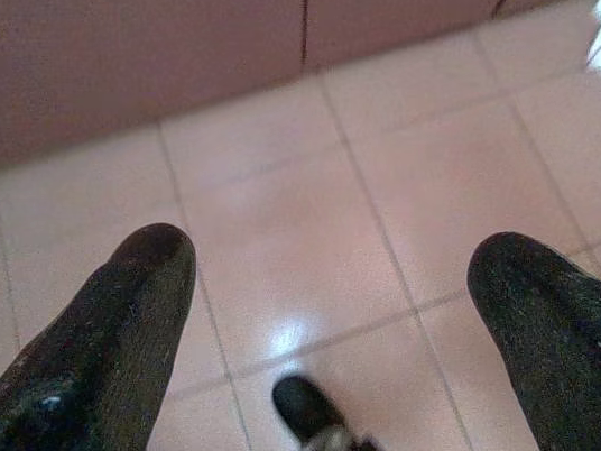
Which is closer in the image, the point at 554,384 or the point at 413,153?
the point at 554,384

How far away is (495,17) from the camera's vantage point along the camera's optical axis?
810 mm

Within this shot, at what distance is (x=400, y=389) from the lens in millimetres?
657

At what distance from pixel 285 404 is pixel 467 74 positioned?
0.63 meters

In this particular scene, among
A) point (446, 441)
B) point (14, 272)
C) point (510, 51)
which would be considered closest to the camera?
point (446, 441)

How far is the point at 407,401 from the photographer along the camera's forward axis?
653mm

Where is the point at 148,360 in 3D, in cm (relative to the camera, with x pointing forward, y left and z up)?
(7.6, 2.5, -2.2)

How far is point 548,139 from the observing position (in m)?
0.77

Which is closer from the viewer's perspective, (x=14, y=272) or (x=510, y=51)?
(x=14, y=272)

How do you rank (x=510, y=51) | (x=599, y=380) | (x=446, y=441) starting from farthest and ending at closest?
(x=510, y=51) > (x=446, y=441) > (x=599, y=380)

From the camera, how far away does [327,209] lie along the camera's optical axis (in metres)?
0.73

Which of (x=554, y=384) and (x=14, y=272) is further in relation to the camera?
(x=14, y=272)

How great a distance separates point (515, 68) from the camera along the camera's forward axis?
79.5 cm

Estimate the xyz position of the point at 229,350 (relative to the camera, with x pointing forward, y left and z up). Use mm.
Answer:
(674, 105, -185)

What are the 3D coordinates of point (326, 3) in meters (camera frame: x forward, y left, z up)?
(0.623, -0.037, 0.309)

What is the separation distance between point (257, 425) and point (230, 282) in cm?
21.0

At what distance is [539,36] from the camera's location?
0.81 m

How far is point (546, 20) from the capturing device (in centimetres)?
81.3

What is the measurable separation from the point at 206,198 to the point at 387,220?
0.29 meters

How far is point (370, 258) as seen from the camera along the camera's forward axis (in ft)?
2.33

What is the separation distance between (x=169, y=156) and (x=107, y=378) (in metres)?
0.74

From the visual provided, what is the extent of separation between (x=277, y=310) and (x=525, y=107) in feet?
1.80

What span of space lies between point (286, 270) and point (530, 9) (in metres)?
0.66
